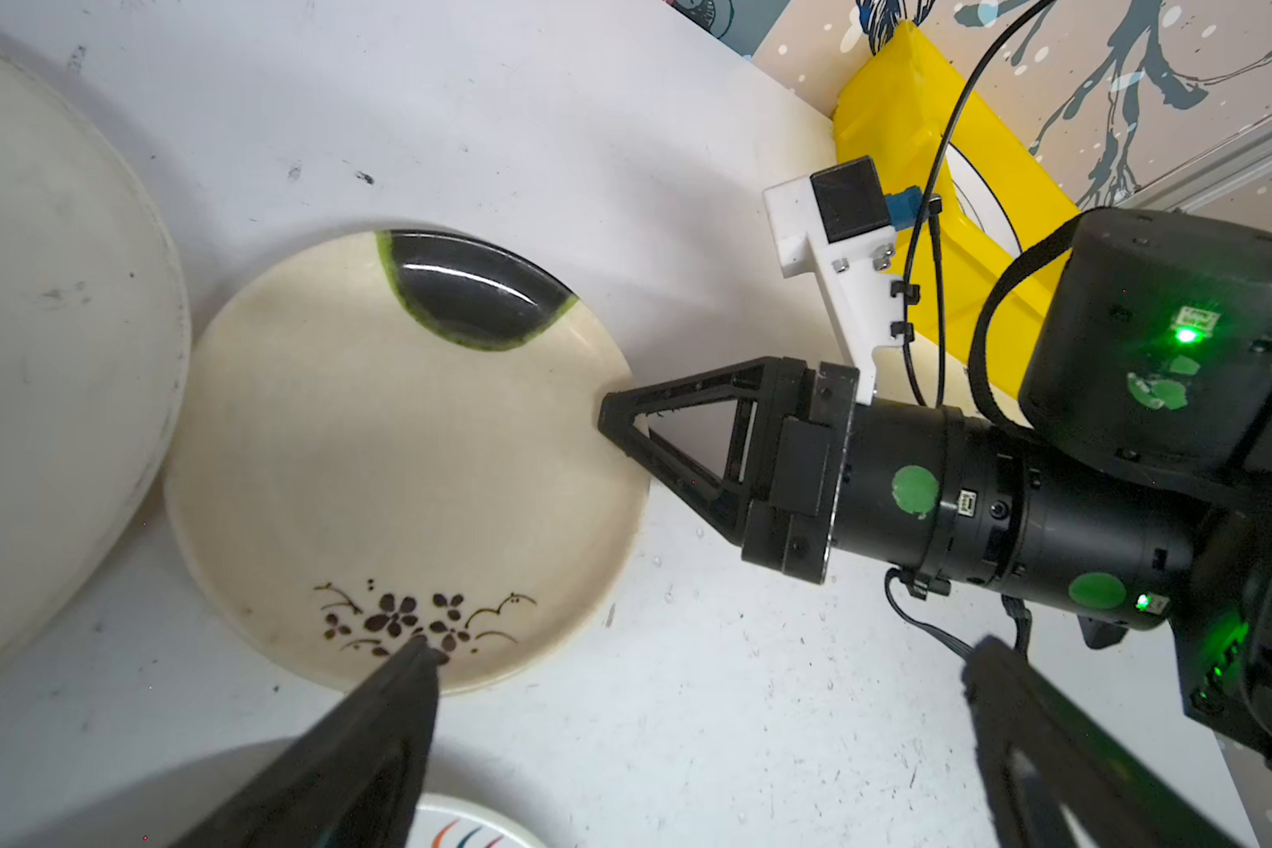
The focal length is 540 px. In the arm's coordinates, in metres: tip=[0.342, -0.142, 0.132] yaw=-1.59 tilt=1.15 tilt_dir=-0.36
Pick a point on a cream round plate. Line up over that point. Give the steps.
Cream round plate: at (400, 488)
Going straight down, the gripper lands at: (485, 695)
Offset right in the image ≈ -0.035 m
Offset up in the image ≈ 0.057 m
Image right, in the arm's axes = (cos(yaw), sin(yaw)) = (cos(-1.59), sin(-1.59)) = (-0.019, -1.000)
Image up, in the arm's axes = (-sin(yaw), cos(yaw)) = (1.000, -0.019)
Move = offset right * image right + offset up * image up = -0.035 * (-0.019, -1.000) + 0.057 * (1.000, -0.019) = (0.058, 0.034) m
Target = tip + move = (0.342, -0.142) + (0.058, 0.034) = (0.400, -0.108) m
Distance to move = sqrt(0.058^2 + 0.034^2) = 0.067 m
Lined up before the move (within 0.02 m)? 0.067 >= 0.02, so no
